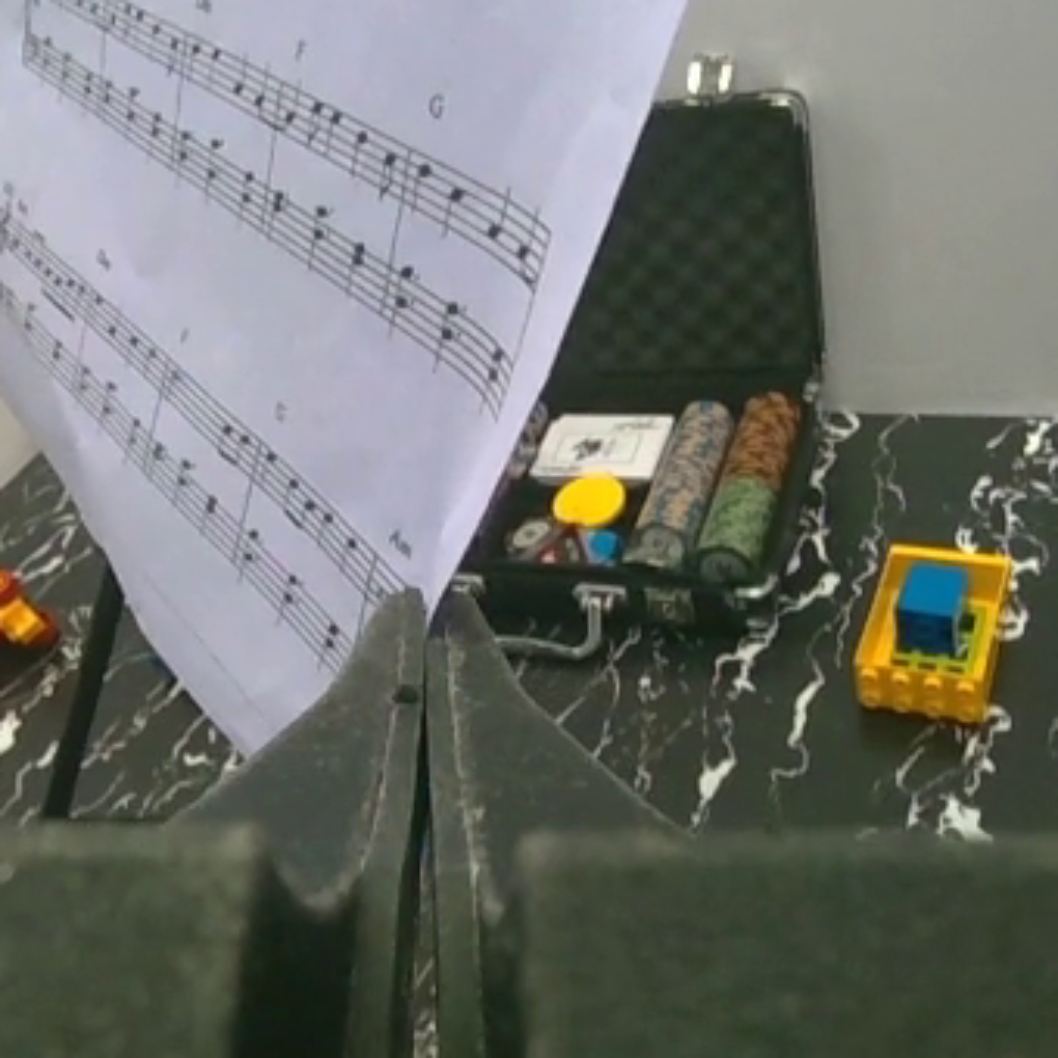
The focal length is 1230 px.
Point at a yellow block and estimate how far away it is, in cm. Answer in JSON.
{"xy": [907, 683], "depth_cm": 63.9}
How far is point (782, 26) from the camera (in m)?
0.758
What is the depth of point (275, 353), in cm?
15.8
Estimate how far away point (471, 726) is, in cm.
9.9
